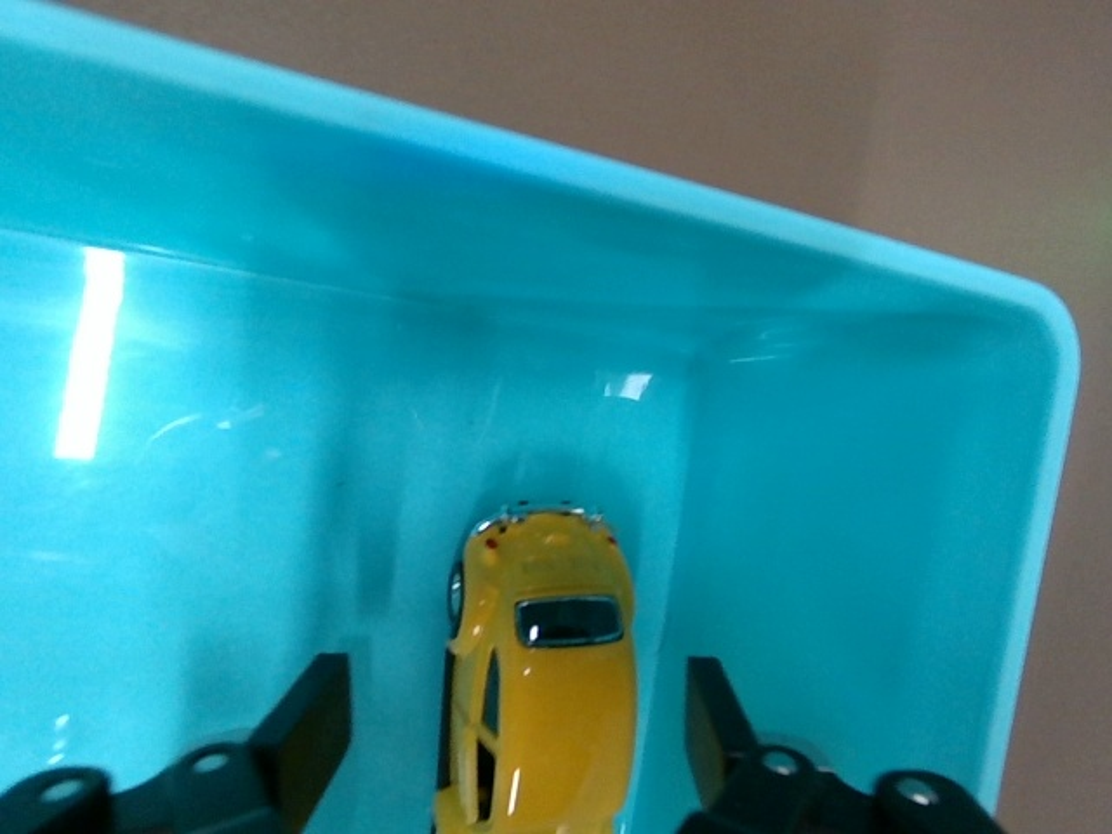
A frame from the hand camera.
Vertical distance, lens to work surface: 0.174 m
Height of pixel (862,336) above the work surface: 0.061 m
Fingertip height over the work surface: 0.022 m
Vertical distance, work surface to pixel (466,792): 0.024 m
